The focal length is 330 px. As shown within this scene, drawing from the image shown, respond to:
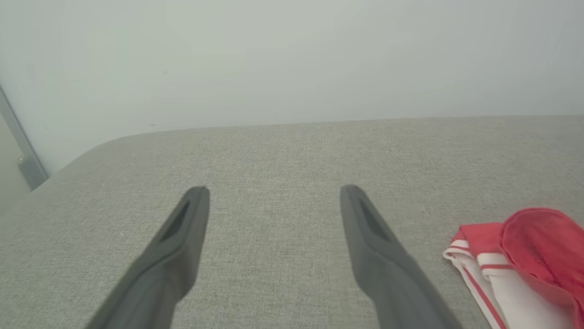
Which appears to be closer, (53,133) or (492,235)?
(492,235)

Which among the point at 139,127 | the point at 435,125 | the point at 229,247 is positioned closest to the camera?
the point at 229,247

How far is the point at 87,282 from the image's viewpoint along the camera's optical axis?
0.845 ft

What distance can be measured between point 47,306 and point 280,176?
0.228 meters

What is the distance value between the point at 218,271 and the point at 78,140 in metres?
0.725

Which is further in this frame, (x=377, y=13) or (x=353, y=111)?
(x=353, y=111)

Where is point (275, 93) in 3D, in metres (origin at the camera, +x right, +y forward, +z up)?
(-0.032, 0.673, 0.143)

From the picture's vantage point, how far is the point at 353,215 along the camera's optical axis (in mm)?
92

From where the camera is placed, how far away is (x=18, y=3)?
0.631 m

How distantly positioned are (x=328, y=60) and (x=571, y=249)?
0.517 meters

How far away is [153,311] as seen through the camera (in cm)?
6.9

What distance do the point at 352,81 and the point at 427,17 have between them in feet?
0.545

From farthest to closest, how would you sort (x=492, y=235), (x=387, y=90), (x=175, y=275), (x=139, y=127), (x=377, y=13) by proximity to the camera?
(x=139, y=127) > (x=387, y=90) > (x=377, y=13) > (x=492, y=235) > (x=175, y=275)

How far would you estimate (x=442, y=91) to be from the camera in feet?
2.094

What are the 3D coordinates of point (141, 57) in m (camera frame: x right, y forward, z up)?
(-0.301, 0.665, 0.216)

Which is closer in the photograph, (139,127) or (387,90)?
(387,90)

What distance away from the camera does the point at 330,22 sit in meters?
0.596

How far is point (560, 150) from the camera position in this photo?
1.146ft

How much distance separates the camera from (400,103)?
658 millimetres

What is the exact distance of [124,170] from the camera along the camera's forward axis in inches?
16.30

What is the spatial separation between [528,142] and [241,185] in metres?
0.324

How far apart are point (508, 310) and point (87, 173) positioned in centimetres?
46.6

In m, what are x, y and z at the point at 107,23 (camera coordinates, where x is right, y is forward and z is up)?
(-0.356, 0.636, 0.274)
